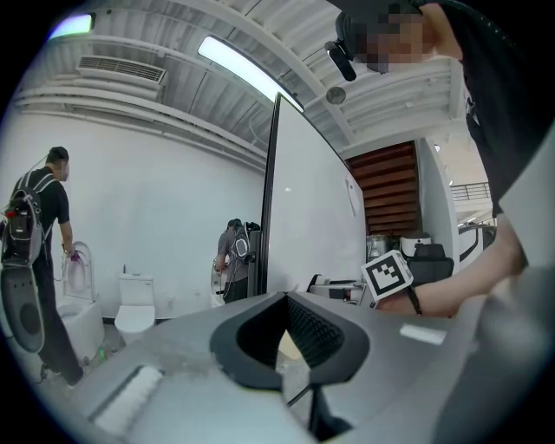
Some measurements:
Range to pixel (x=172, y=186)? Tell me briefly.
Answer:
Close to 139 centimeters.
What's the depth of pixel (x=367, y=223) in this frame? Tell me briefly.
Answer:
Close to 292 centimeters.
Pixel (x=367, y=223) to pixel (x=297, y=141), how far? Tell me briefly.
Answer:
Somewhere around 327 centimeters.
How far away does pixel (x=321, y=123) sit from the point where this was shot? Answer in a sentence.
Answer:
That's 153 centimeters.
distance from camera to pixel (x=374, y=168)? Tell me briefly.
Answer:
Depth: 196 centimeters.
quick q: pixel (x=224, y=209) under 120 centimeters from the cam?
Answer:
No.
Compare the depth of pixel (x=297, y=141) and pixel (x=211, y=128); which is closer to the camera? Answer in a sentence.
Answer:
Pixel (x=297, y=141) is in front.
